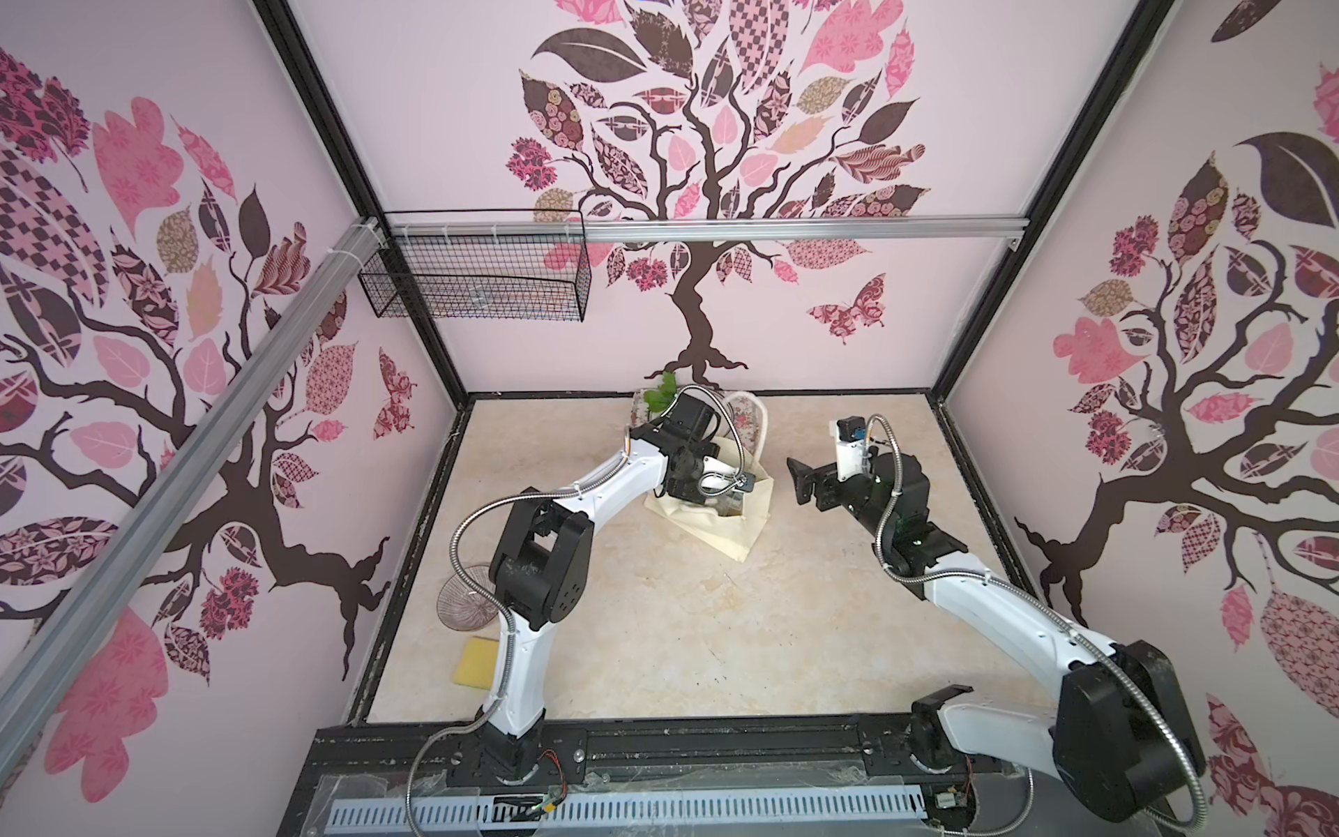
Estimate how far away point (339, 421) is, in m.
0.840
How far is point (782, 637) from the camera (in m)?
0.869
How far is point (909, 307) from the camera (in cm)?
113.2
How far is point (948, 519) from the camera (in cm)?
102.2
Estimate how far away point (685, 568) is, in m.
0.948
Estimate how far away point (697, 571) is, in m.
0.946
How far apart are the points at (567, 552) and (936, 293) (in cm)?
99.0
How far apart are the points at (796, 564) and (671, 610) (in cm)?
25.0
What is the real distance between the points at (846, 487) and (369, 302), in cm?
83.6
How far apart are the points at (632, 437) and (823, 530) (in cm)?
49.3
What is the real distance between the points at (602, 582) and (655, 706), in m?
0.232
